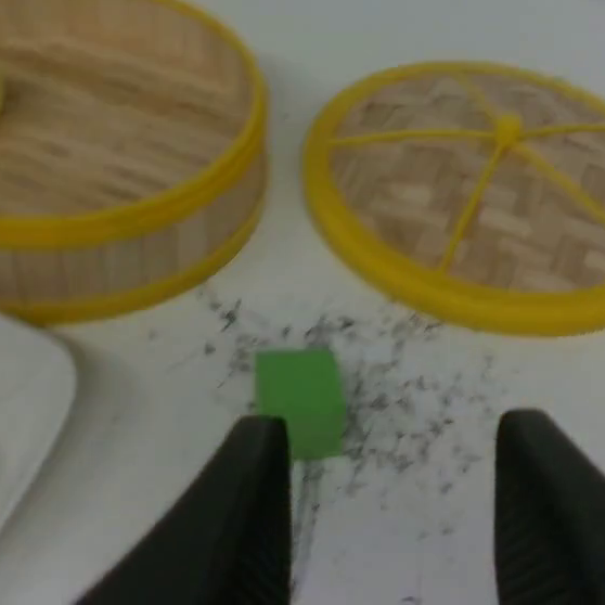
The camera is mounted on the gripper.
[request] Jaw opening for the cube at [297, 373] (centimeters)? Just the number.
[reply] 4
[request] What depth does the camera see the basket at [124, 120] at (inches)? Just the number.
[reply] 21
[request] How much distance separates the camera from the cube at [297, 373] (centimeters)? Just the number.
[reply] 41
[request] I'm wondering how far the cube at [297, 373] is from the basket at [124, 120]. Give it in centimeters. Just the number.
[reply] 20
